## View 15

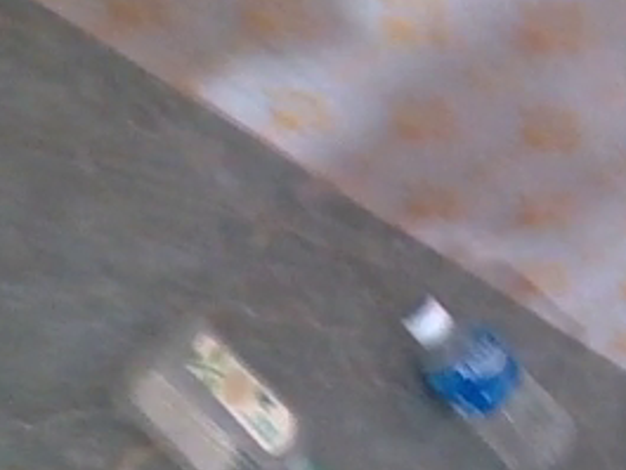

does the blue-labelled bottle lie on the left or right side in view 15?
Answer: right
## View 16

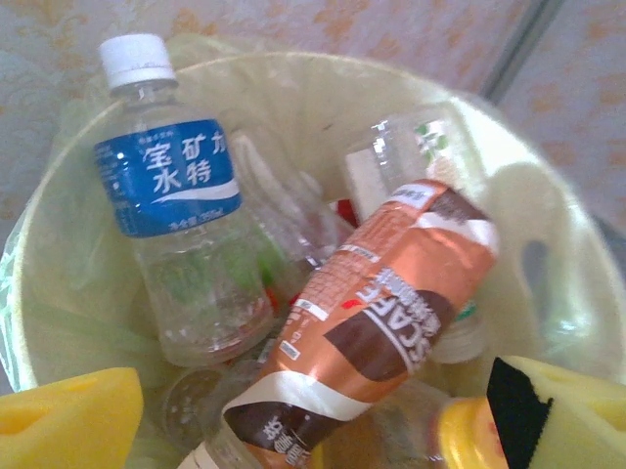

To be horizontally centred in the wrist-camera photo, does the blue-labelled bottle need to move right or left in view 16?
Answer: right
